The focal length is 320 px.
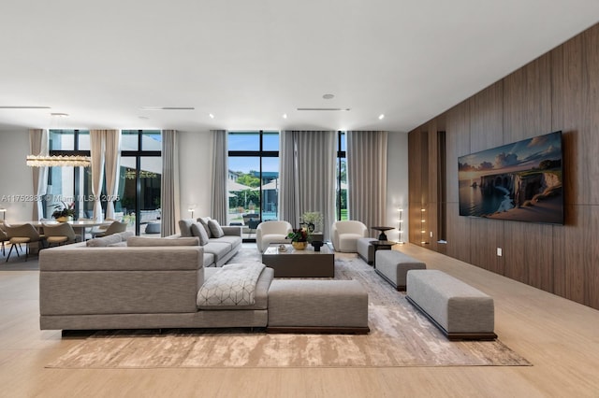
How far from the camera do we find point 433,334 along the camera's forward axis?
283cm

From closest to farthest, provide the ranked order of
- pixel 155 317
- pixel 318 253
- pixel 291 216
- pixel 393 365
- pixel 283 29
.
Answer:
pixel 393 365
pixel 155 317
pixel 283 29
pixel 318 253
pixel 291 216

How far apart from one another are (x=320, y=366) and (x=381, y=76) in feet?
13.8

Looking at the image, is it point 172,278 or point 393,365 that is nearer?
point 393,365

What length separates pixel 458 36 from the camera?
3.71 meters

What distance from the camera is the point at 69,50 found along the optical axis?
13.4 feet

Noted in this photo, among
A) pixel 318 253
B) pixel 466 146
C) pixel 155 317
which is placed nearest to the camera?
pixel 155 317

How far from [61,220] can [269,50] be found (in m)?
6.28

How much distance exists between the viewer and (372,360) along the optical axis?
7.81ft

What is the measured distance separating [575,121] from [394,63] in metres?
2.28

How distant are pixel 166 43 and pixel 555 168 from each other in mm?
5035

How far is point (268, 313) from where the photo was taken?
2.86m

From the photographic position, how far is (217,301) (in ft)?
9.05

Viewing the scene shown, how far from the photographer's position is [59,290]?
2.75 m

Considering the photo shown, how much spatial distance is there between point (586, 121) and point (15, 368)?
5897 mm

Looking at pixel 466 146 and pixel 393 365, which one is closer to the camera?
pixel 393 365

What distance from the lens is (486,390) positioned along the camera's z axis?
201 centimetres

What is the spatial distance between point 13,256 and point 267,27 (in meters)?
7.29

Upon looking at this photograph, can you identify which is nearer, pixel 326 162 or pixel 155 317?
pixel 155 317

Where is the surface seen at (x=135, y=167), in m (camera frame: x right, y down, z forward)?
(-4.71, -0.90, 9.05)

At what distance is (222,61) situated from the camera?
438 cm

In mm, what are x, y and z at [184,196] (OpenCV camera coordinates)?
(-3211, -66, 8852)

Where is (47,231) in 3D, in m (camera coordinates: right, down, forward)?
(-5.07, 0.65, 6.36)
